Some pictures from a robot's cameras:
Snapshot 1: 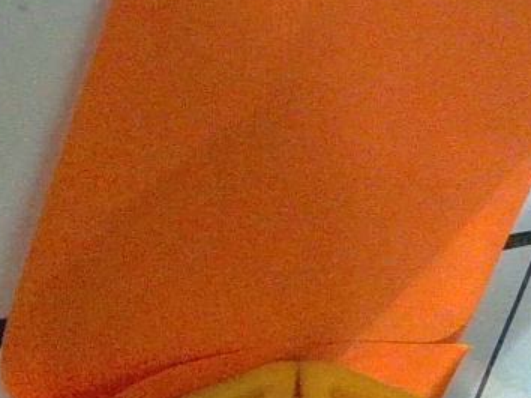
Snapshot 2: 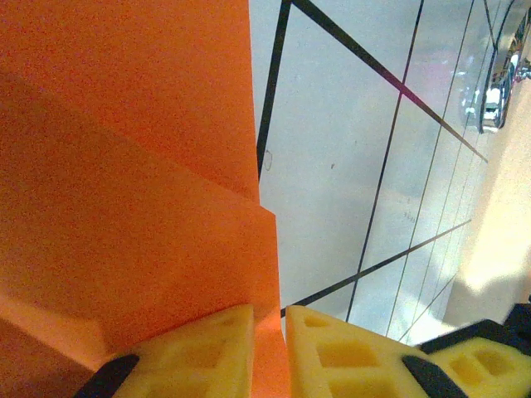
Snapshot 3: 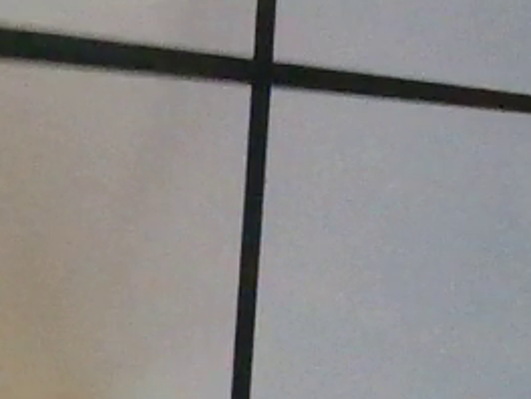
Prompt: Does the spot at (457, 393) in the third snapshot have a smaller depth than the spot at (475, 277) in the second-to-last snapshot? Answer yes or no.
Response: yes

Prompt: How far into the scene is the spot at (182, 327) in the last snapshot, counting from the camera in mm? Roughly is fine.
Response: 110

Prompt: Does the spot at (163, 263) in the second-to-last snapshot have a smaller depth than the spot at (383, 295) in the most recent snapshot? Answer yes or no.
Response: yes

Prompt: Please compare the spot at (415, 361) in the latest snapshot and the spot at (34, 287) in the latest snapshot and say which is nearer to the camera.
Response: spot at (34, 287) in the latest snapshot

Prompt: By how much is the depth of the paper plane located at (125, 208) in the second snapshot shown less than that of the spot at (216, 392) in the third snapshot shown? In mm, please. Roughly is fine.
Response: 59

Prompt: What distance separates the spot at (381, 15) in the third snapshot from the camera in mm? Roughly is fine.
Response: 134

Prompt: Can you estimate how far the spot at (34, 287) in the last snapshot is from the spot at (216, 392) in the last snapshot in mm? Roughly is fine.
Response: 36

